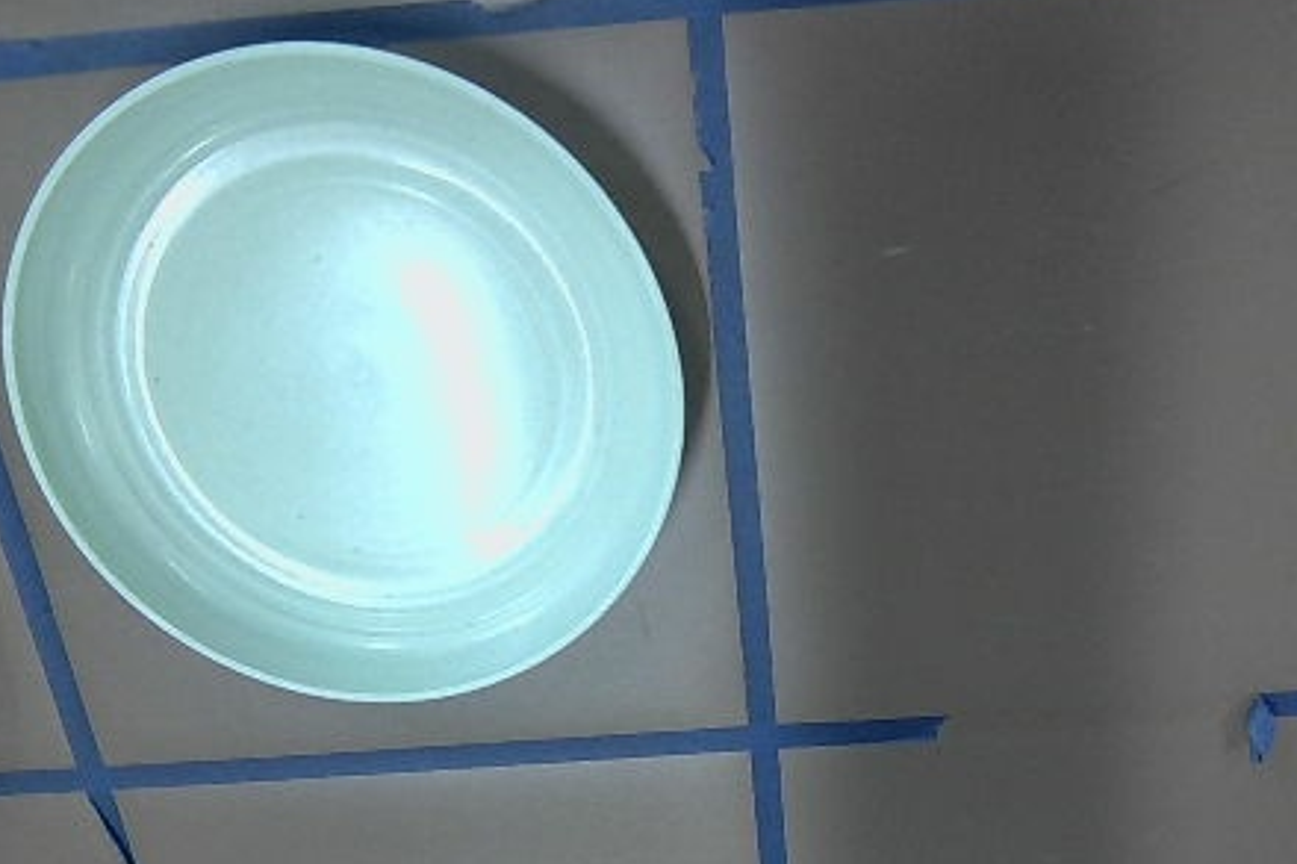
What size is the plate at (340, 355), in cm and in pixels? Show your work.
Actual size ≈ 19.3 cm
Opposite edges: (92, 122), (591, 620)
Apparent size = sqrt((591 - 92)^2 + (620 - 122)^2) = 705 px
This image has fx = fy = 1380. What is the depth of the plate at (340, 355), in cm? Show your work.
Depth = focal length * actual size / apparent size = 1380 * 19.3 / 705 = 37.8 cm
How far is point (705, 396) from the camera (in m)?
0.42
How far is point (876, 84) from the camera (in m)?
0.38
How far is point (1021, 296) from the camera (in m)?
0.41
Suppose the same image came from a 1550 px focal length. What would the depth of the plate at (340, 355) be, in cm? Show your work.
Depth = focal length * actual size / apparent size = 1550 * 19.3 / 705 = 42.4 cm
